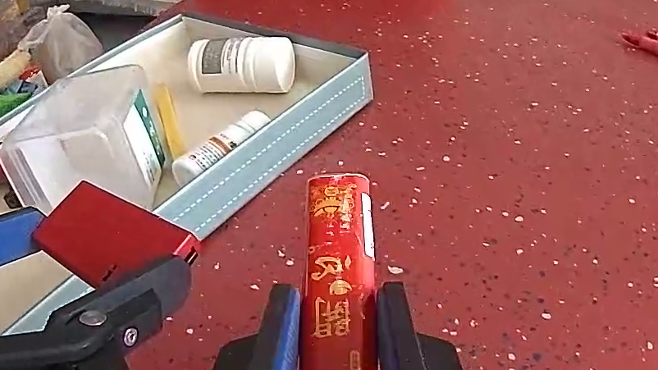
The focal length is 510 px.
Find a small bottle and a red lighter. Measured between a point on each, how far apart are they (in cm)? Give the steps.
Small bottle: pixel (199, 160), depth: about 25.2 cm
Red lighter: pixel (340, 353), depth: about 11.1 cm
Gap in the image plane: about 8.6 cm
Depth gap = 25.2 - 11.1 = 14.1 cm
Straight-line distance = sqrt(gap in the image plane^2 + depth gap^2) = sqrt(8.6^2 + 14.1^2) = 16.5 cm
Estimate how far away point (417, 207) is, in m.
0.259
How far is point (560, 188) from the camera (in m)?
0.258
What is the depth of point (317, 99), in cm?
29.3
